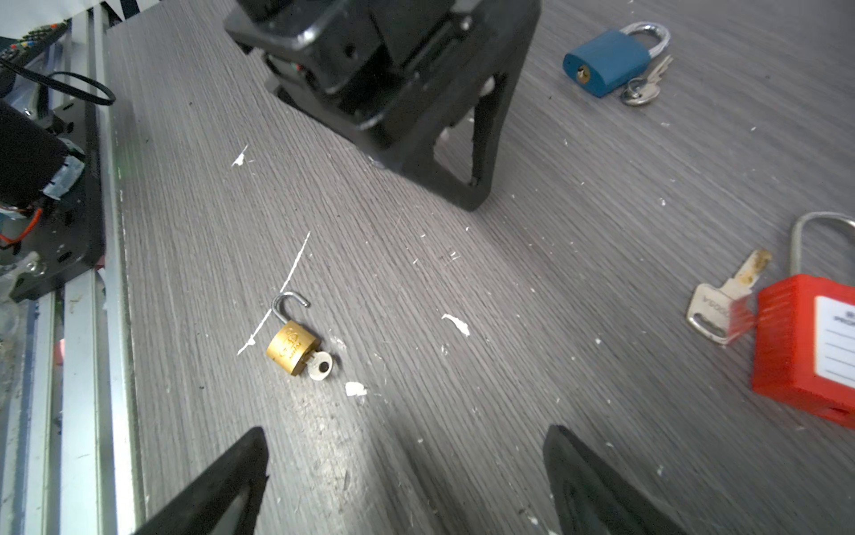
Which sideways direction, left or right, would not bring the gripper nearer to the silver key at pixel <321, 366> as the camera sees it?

right

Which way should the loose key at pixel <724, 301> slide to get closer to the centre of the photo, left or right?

left

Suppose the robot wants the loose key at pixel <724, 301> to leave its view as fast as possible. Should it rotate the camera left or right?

left

